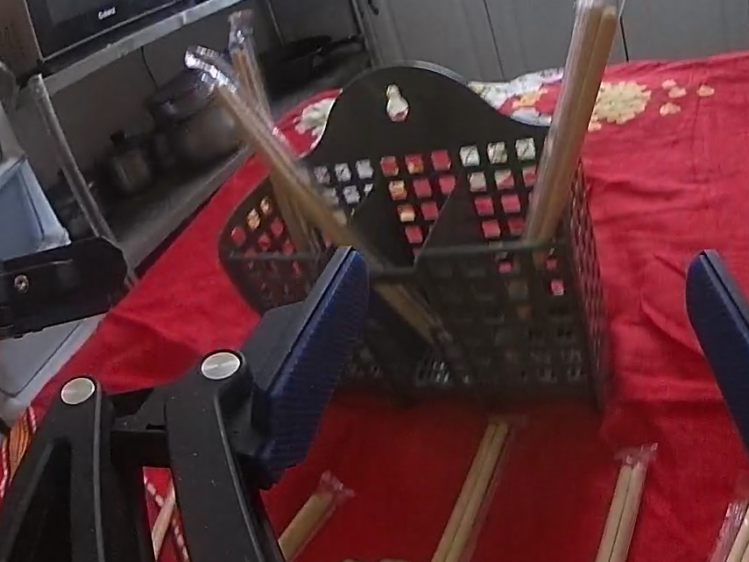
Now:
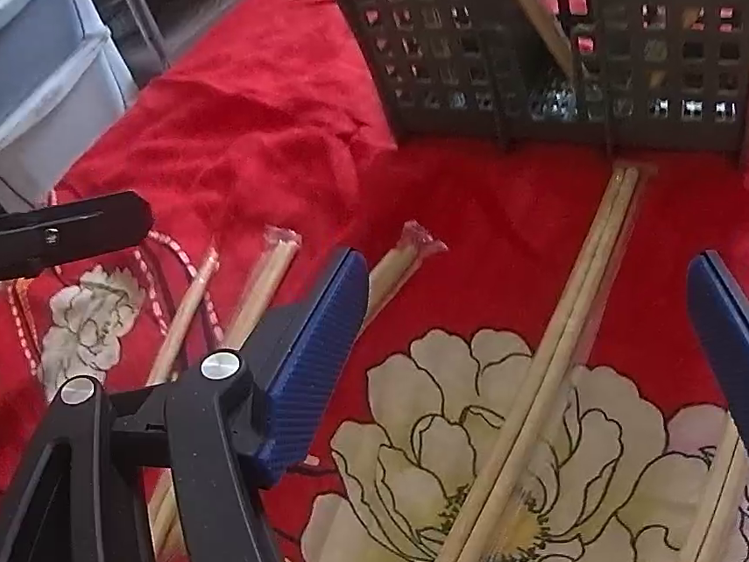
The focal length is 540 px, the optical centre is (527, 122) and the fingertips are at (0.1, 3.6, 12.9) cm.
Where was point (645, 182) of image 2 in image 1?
[514, 434]
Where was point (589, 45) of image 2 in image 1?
[449, 331]
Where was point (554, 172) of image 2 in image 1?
[440, 427]
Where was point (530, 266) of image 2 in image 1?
[420, 508]
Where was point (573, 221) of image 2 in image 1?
[454, 471]
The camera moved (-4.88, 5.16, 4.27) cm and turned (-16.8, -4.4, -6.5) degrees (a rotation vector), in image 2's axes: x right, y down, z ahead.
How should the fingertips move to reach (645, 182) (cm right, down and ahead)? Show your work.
In image 1: (514, 434)
Lens distortion: too large to triangulate
Depth ≈ 21.6 cm
Right of the camera = (x − centre x) × depth ÷ focal length = (645 − 527) × 21.6 ÷ 540 = 4.7 cm
Down from the camera = (y − centre y) × depth ÷ focal length = (182 − 122) × 21.6 ÷ 540 = 2.4 cm
From the fingertips = (right, down, depth) − fingertips = (4.7, 2.4, 21.6) − (0.1, 3.6, 12.9) = (4.6, -1.2, 8.7) cm
Between the fingers? no
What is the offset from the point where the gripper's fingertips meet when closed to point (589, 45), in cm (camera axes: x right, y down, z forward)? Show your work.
In image 1: (449, 331)
Lens distortion: too large to triangulate
Depth ≈ 21.2 cm
Right of the camera = (x − centre x) × depth ÷ focal length = (589 − 527) × 21.2 ÷ 540 = 2.4 cm
Down from the camera = (y − centre y) × depth ÷ focal length = (45 − 122) × 21.2 ÷ 540 = -3.0 cm
From the fingertips = (right, down, depth) − fingertips = (2.4, -3.0, 21.2) − (0.1, 3.6, 12.9) = (2.3, -6.6, 8.3) cm
Between the fingers? no
